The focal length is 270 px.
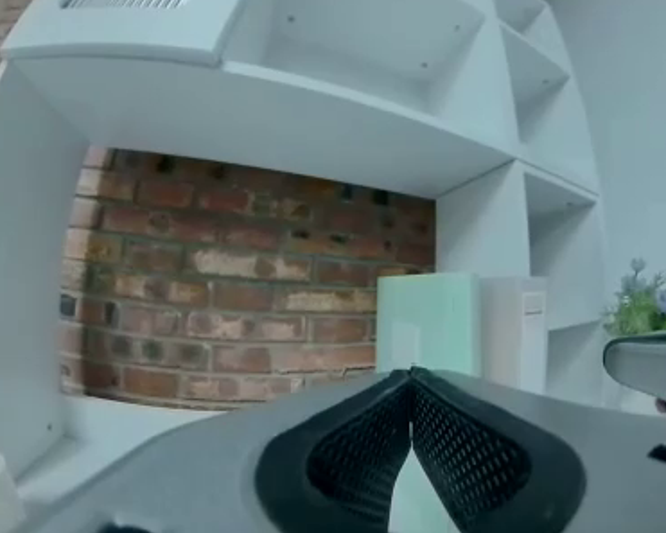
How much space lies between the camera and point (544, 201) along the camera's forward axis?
424mm

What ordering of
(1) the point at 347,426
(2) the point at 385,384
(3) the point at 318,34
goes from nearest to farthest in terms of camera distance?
(1) the point at 347,426
(2) the point at 385,384
(3) the point at 318,34

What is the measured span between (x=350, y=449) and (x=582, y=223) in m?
0.628

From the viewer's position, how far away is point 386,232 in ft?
1.936

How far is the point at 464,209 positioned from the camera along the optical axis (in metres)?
0.440

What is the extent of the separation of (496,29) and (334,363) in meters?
0.740

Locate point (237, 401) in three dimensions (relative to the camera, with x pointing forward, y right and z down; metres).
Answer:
(0.506, -0.187, 0.255)

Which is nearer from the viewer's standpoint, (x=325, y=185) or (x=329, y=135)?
(x=329, y=135)

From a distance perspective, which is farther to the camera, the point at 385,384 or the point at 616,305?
the point at 616,305

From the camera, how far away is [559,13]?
60.3 cm

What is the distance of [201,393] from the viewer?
494 mm

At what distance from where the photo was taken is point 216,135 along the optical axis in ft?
1.205

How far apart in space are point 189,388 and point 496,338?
0.524 meters

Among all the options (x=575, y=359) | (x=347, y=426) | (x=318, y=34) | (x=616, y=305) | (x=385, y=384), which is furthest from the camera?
(x=318, y=34)

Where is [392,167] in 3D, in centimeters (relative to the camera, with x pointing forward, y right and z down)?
(41.7, 9.3, -16.2)

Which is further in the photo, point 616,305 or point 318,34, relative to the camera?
point 318,34

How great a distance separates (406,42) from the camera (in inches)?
17.70

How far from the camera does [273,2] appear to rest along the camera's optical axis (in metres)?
0.366

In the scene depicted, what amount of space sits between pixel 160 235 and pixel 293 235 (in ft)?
0.829

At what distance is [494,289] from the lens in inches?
10.75

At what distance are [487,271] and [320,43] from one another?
0.582m

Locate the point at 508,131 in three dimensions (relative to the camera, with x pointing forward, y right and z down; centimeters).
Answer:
(32.2, 25.9, -20.5)

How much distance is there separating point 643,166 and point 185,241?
1.194m
